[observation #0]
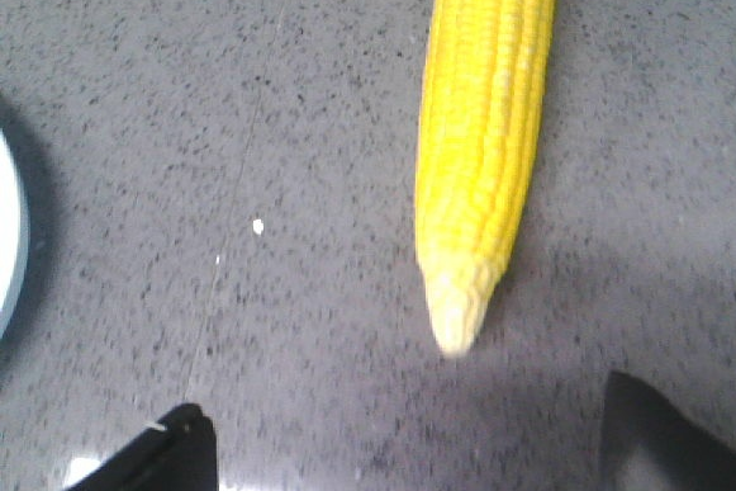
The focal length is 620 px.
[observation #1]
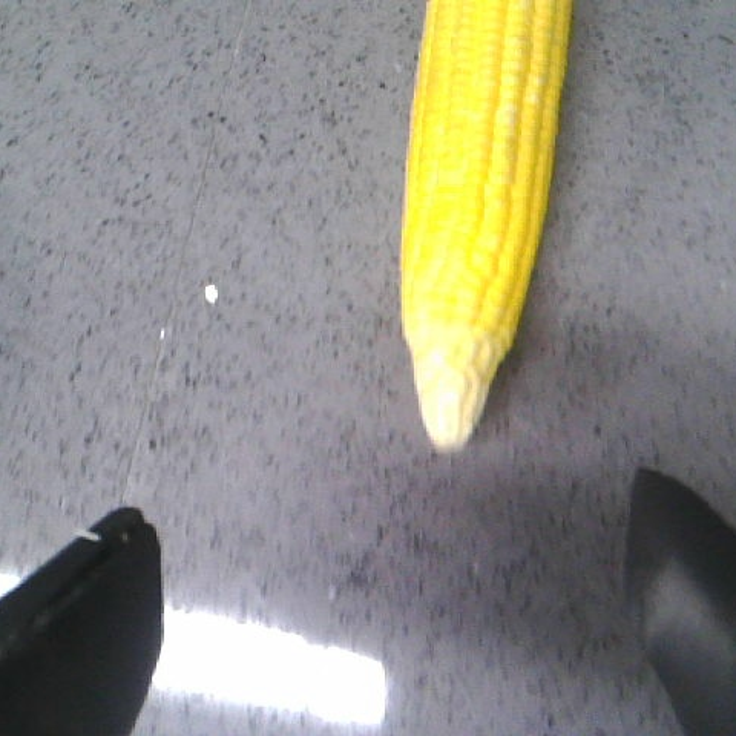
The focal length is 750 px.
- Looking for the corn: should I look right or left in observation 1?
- Right.
